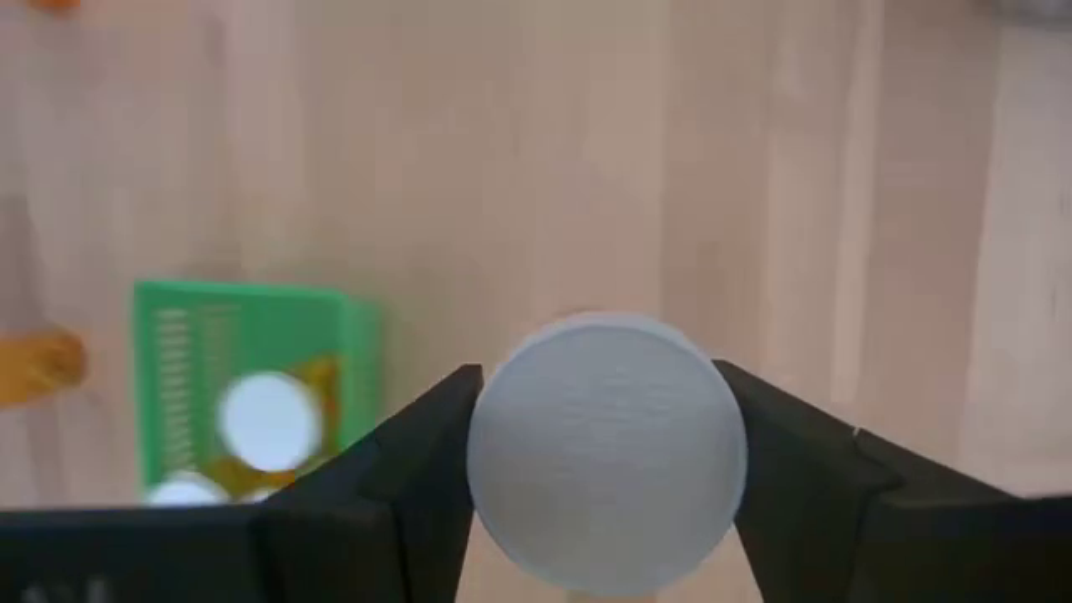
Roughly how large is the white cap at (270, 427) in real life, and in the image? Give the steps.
True size ≈ 4.5 cm
Edges: (270, 372), (270, 471)
Size in the image = 471 - 372 = 99 px
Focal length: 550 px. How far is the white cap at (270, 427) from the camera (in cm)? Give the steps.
Distance from the camera = focal length × true size / size in the image = 550 × 4.5 / 99 = 25.0 cm
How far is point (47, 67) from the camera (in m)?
0.314
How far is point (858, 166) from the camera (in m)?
0.245
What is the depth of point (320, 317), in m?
0.304
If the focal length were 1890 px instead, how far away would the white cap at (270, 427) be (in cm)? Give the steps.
Distance from the camera = focal length × true size / size in the image = 1890 × 4.5 / 99 = 85.9 cm
